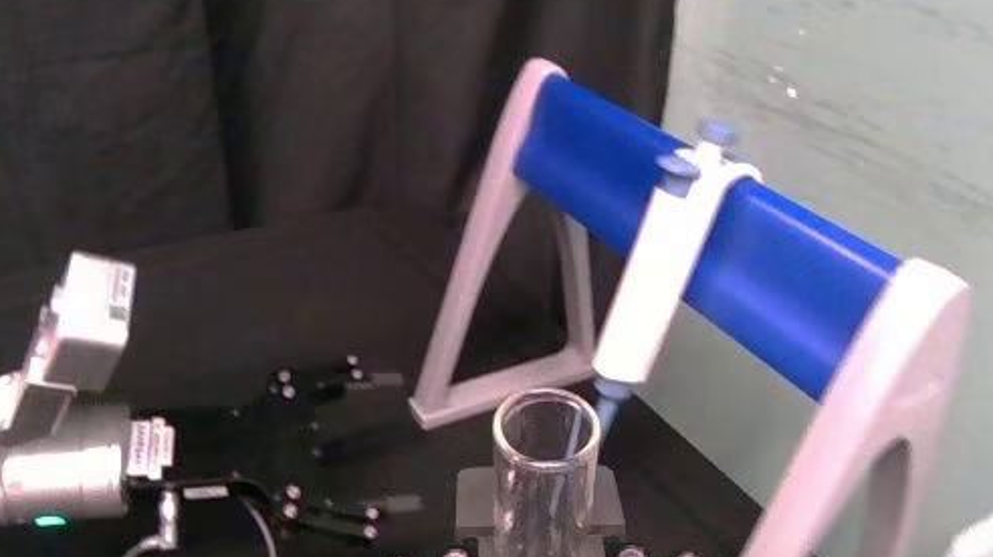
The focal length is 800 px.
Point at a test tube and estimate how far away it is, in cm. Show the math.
Position in the image: (545, 471)
Edges: (495, 521), (590, 521)
Span in the image = 590 − 495 = 95 px
Physical span ≈ 1.7 cm
Distance = focal length × physical span ÷ span in the image = 800 × 1.7 ÷ 95 = 14.3 cm
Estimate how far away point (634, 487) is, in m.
0.571
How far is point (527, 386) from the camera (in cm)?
64.4
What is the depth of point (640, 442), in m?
0.611
